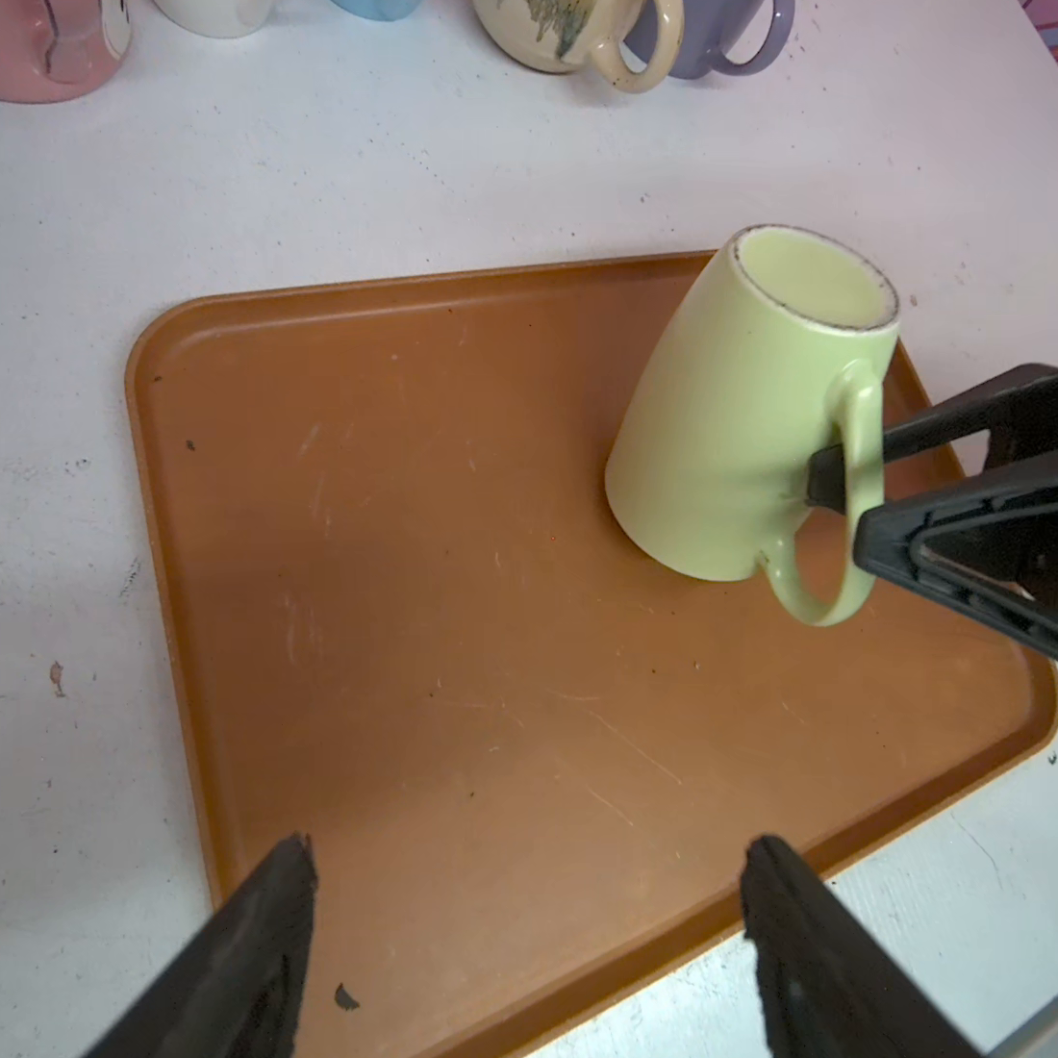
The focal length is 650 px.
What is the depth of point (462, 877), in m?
0.222
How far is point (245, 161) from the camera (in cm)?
28.8
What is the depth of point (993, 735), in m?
0.307
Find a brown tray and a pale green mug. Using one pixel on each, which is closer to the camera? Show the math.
Brown tray: pixel (534, 724), depth ≈ 24.5 cm
Pale green mug: pixel (758, 388), depth ≈ 21.1 cm
Compare the depths: 21.1 < 24.5
Closer to the camera: pale green mug
